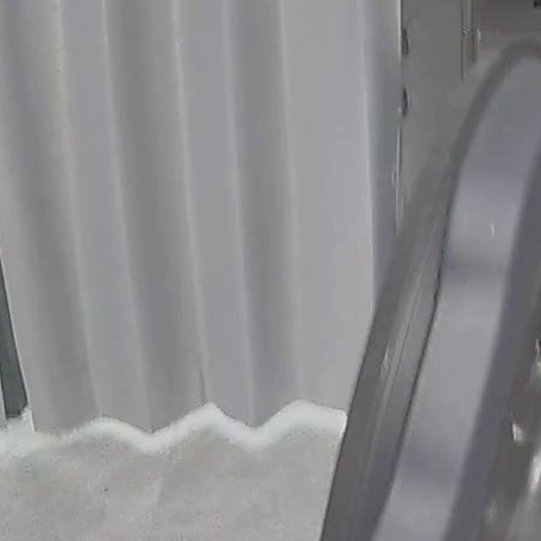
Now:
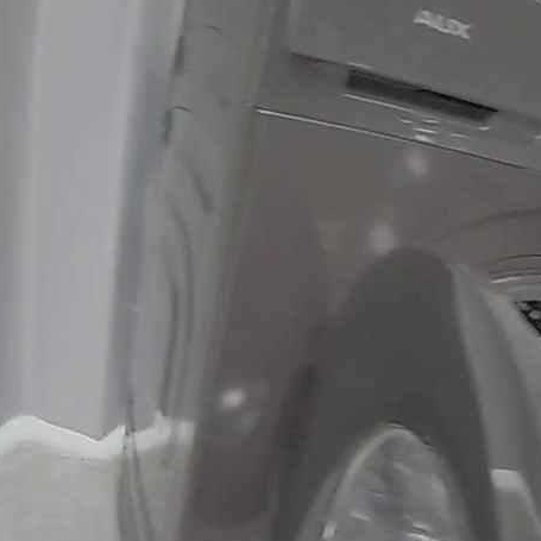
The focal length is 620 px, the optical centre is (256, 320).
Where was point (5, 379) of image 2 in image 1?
[281, 364]
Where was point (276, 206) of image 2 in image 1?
hidden
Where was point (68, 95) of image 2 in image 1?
[313, 103]
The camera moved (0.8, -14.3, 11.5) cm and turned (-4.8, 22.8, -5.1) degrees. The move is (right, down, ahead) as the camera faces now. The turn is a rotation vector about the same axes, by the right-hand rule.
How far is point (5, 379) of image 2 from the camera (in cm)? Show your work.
Match in image 1: (281, 364)
Lens distortion: too large to triangulate
Depth ≈ 107.3 cm
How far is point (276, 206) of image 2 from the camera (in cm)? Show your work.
Match in image 1: hidden, so can't triangulate
Depth ≈ 42.1 cm
